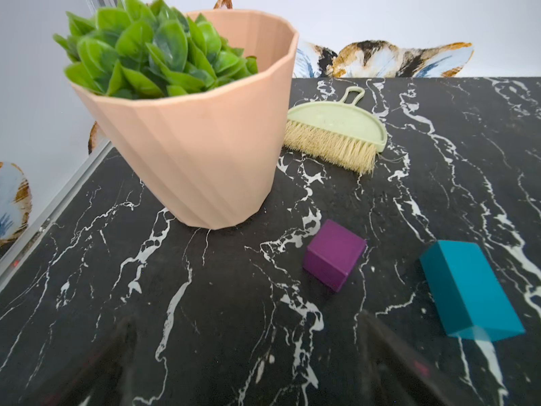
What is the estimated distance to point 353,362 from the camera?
0.473 ft

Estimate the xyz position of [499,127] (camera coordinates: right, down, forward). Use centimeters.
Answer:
(25.5, -8.0, 28.0)

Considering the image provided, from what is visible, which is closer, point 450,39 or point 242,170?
point 242,170

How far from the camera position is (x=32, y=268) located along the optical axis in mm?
175

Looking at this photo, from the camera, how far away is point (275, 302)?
0.163 meters

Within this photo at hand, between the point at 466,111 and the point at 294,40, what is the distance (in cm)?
28.3

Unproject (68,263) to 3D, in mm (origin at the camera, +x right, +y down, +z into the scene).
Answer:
(-172, 48, 178)

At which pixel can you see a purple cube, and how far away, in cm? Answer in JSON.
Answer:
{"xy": [333, 255], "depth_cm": 15.3}

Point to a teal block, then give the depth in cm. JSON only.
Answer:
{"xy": [468, 288], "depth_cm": 14.7}

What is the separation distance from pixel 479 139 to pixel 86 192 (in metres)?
0.428

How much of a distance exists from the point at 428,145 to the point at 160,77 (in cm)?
27.5

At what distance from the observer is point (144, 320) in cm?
15.4

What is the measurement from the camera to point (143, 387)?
0.132m

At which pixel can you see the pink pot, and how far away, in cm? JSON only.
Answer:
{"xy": [198, 158], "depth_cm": 11.9}

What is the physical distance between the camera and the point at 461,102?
31.3 cm

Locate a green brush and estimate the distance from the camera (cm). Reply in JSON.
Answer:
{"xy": [335, 135], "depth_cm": 26.1}

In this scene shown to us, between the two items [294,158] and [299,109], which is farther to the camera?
[299,109]

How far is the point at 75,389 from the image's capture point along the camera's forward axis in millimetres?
57

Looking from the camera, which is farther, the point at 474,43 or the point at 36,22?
the point at 474,43

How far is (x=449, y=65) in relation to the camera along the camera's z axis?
0.378 meters

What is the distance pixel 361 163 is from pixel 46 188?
1.256 feet
